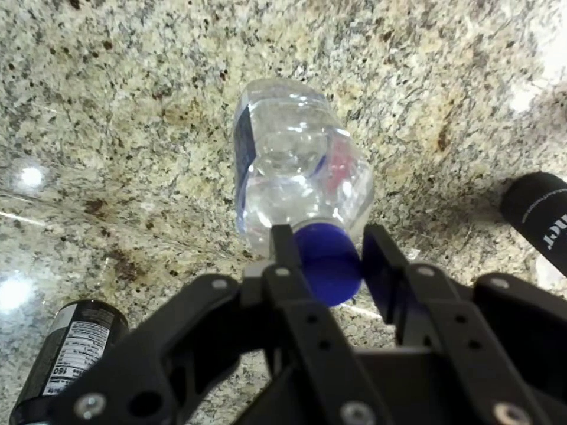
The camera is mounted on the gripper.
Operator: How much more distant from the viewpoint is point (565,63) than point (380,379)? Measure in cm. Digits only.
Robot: 35.9
